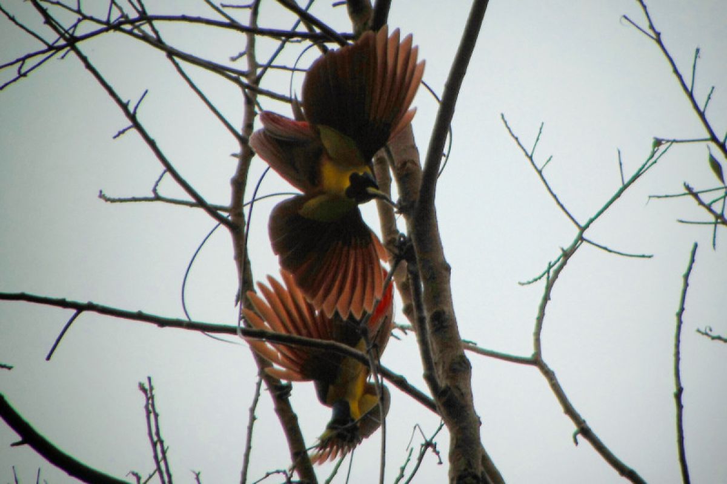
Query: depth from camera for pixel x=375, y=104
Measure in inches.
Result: 34.8 in
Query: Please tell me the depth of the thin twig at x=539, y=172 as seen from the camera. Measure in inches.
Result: 46.6 in
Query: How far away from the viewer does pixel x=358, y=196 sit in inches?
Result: 36.6 in
